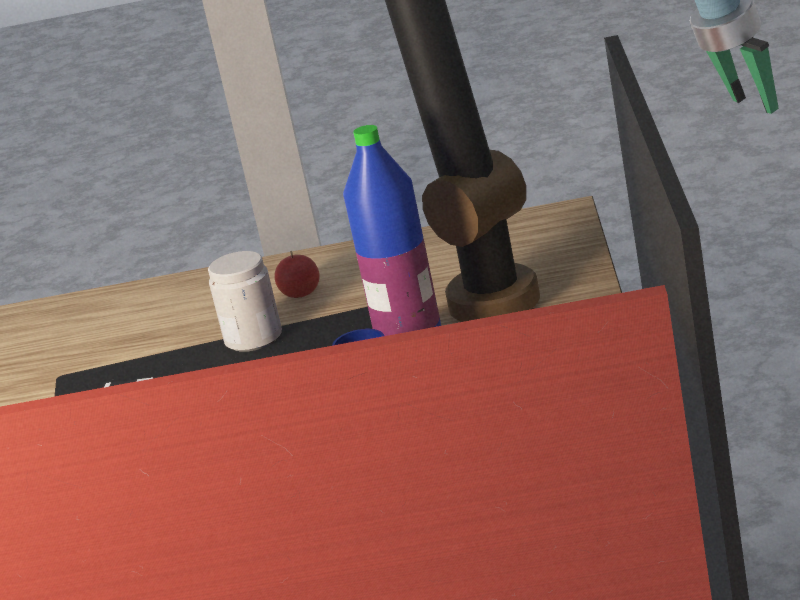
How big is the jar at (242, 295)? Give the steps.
True span ≈ 13.4 cm
Opposite edges: (232, 253), (256, 349)
Apparent span = √((256 - 232)² + (349 - 253)²) = 99 px
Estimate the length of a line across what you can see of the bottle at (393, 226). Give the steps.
True span ≈ 8.5 cm
Opposite edges: (352, 235), (419, 222)
Apparent span = √((419 - 352)² + (235 - 222)²) = 68 px
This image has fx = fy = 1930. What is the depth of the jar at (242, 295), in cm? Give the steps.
Distance from the camera = focal length · true span / apparent span = 1930 · 13.4 / 99 = 261.2 cm
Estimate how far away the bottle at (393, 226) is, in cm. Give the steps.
Distance from the camera = focal length · true span / apparent span = 1930 · 8.5 / 68 = 241.2 cm
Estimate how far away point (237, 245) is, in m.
4.75
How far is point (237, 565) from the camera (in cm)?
207.3
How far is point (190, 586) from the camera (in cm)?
208.3
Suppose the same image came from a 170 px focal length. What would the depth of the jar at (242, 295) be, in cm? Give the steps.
Distance from the camera = focal length · true span / apparent span = 170 · 13.4 / 99 = 23.0 cm
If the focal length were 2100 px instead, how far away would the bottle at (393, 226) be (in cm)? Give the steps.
Distance from the camera = focal length · true span / apparent span = 2100 · 8.5 / 68 = 262.5 cm
